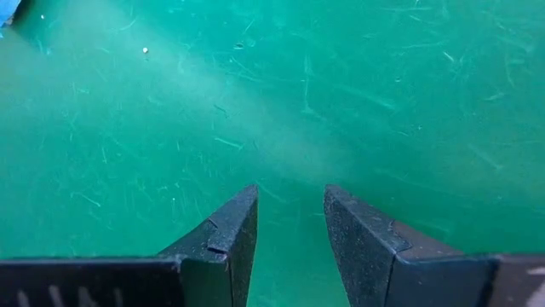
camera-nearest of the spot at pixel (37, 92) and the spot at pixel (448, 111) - the spot at pixel (448, 111)
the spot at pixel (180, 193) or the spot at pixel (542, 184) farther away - the spot at pixel (180, 193)
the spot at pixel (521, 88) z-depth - 9.8 cm
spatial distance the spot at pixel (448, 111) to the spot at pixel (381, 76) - 2.9 cm
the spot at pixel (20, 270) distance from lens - 3.4 cm
